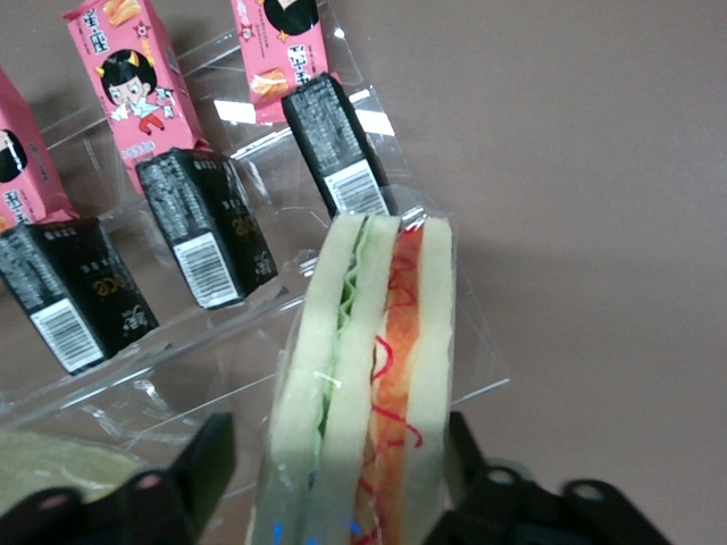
the sandwich distance from lens = 13.9 centimeters
